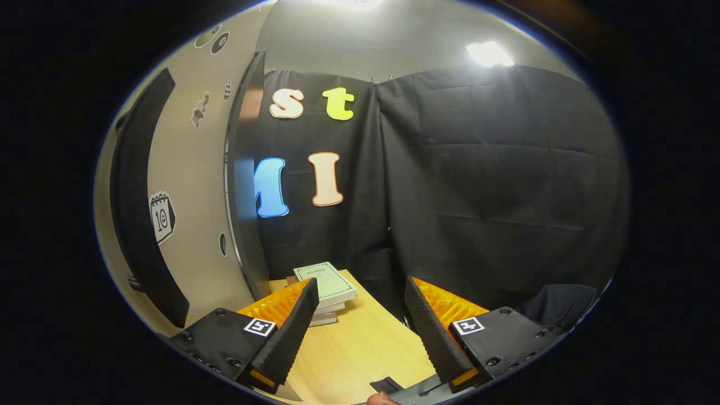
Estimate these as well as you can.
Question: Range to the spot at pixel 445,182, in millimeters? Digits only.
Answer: 743

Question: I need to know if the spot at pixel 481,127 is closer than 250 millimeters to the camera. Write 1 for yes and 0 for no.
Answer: 0

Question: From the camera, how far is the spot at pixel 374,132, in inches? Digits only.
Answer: 38.2

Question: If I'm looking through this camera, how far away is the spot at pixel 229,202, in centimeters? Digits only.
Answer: 27.8

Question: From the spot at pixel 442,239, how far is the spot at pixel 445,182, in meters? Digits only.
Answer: 0.299

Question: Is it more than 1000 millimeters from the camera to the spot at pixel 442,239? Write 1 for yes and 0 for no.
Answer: 0

